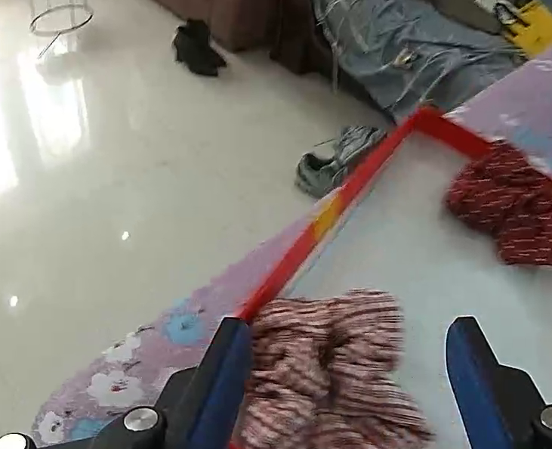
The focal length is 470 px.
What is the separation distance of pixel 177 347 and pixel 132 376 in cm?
2.7

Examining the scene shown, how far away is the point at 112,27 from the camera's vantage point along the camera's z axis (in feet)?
6.61

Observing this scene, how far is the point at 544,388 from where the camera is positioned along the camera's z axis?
211 millimetres

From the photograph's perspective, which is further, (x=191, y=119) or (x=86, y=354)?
(x=191, y=119)

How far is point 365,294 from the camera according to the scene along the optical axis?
0.21 meters

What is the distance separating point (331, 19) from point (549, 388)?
1511 millimetres

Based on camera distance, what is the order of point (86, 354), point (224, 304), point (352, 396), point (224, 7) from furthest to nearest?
point (224, 7), point (86, 354), point (224, 304), point (352, 396)

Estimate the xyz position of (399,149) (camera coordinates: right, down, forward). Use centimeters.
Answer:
(8.7, -5.3, 31.6)

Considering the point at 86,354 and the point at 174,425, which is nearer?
the point at 174,425

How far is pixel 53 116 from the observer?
5.164 ft

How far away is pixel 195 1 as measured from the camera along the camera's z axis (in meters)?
1.87

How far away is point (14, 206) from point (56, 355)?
1.771ft

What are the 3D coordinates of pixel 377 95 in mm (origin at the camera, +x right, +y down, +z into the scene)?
(331, -430, 1481)

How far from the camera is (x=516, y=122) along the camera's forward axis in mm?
385

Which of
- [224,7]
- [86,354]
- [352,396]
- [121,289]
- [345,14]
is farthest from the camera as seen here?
[224,7]

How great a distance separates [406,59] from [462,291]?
1.24 m

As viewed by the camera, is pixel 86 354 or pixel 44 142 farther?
pixel 44 142

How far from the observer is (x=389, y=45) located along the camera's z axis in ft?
4.47

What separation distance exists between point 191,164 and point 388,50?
0.72m

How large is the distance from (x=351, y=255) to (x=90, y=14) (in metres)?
2.38

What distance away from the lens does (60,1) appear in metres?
2.18

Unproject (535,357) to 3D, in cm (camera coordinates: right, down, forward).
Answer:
(14.2, 7.7, 22.3)

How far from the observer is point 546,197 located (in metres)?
0.27
